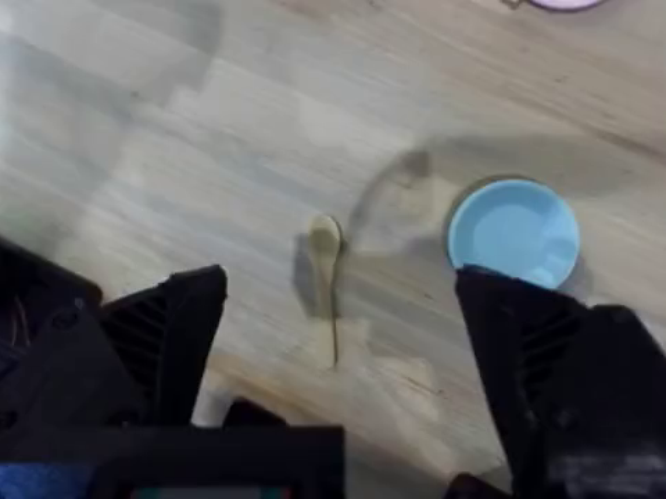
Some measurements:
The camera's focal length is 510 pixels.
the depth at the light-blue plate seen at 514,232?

0.324 m.

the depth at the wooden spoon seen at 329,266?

0.355 m.

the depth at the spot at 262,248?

0.365 m.

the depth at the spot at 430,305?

0.349 m.

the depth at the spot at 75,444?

0.102 m.

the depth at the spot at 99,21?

0.356 m.

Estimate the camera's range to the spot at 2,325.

0.406 m.

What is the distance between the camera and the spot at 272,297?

0.371 m.

